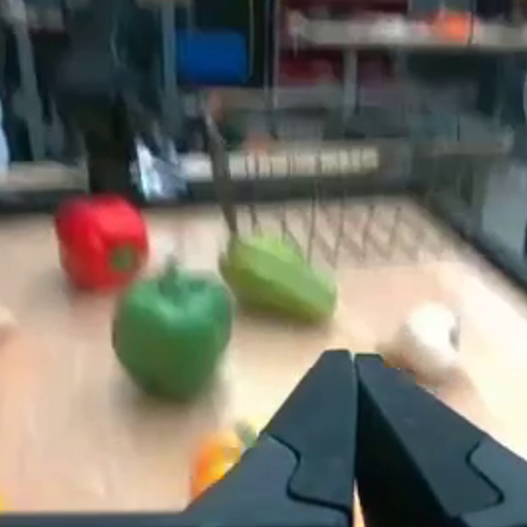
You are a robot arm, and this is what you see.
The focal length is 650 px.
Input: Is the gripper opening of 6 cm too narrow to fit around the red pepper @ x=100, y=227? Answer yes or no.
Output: Yes
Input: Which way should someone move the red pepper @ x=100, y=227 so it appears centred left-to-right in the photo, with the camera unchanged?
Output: Right
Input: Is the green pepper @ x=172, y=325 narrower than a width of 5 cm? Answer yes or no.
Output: No
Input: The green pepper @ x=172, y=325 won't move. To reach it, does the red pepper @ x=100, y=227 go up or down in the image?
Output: Down
